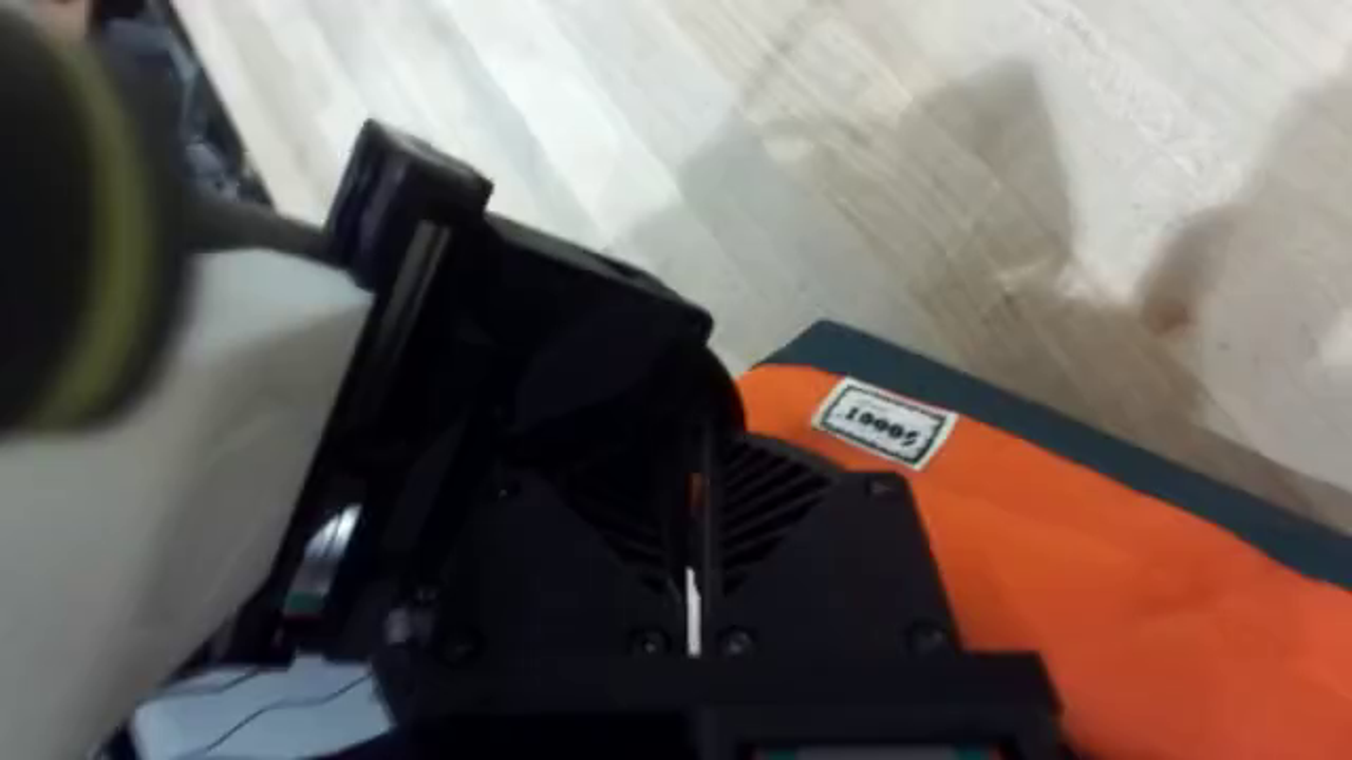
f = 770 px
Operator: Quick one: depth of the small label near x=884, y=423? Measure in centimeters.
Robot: approximately 21.8cm
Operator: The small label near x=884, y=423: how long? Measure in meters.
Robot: approximately 0.035m
